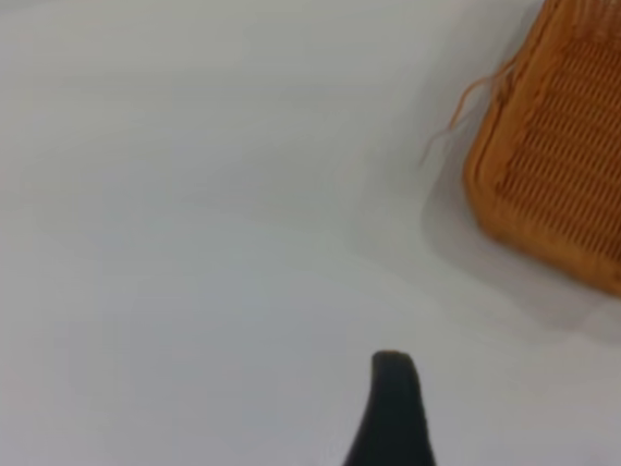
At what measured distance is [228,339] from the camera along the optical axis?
1.673 feet

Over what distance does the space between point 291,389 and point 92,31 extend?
0.370m

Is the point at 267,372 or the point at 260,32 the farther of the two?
the point at 260,32

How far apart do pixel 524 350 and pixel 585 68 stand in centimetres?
26.3

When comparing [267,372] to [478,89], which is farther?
[478,89]

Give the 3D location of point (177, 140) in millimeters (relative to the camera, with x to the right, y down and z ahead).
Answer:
(-114, -79, 576)

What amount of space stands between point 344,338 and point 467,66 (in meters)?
0.288

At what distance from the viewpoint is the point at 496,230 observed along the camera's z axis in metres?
0.514

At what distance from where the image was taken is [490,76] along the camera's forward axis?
0.623 metres

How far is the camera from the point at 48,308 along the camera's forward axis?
51.1 cm

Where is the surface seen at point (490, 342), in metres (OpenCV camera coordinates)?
(0.141, 0.086, 0.522)

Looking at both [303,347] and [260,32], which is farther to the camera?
[260,32]

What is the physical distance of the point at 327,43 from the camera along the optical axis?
2.057ft

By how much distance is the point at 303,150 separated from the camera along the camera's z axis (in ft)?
1.901

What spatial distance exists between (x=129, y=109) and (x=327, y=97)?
0.571 ft

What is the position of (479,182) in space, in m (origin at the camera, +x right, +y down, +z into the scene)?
(0.125, -0.037, 0.491)

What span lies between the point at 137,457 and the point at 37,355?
0.107 metres

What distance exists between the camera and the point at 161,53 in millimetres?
610

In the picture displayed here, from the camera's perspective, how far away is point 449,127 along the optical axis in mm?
598

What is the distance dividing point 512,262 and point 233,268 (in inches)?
9.01

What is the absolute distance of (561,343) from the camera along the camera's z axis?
0.525m
